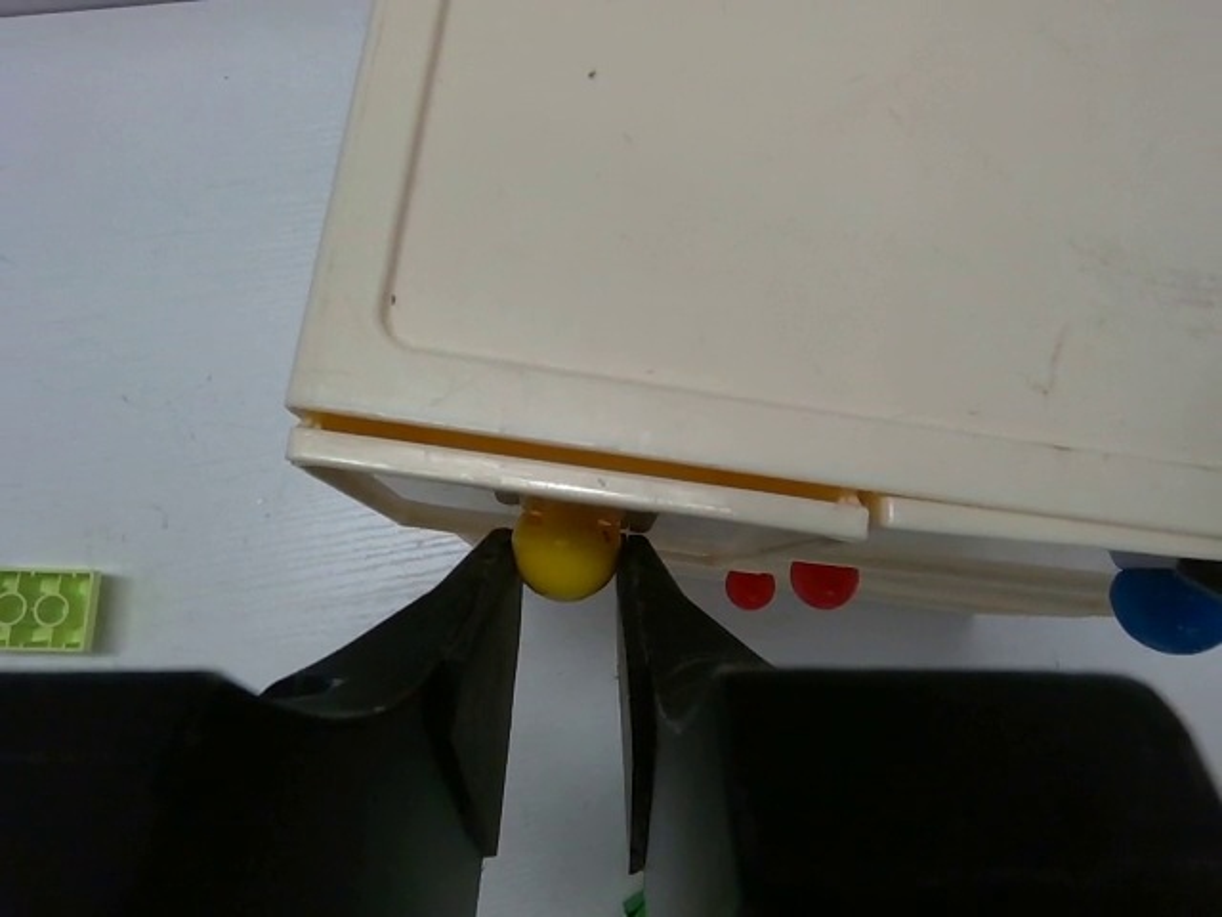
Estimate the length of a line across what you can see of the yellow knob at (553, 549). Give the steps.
Physical size ≈ 1.8 cm
Edges: (511, 543), (615, 560)
Size in the image = √((615 - 511)² + (560 - 543)²) = 105 px
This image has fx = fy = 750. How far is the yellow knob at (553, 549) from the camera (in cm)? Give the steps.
Depth = focal length · physical size / size in the image = 750 · 1.8 / 105 = 12.9 cm
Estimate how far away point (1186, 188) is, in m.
0.11
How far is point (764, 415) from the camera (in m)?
0.10
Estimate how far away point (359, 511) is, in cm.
32.7
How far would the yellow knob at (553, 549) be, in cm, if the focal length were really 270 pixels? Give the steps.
Depth = focal length · physical size / size in the image = 270 · 1.8 / 105 = 4.6 cm
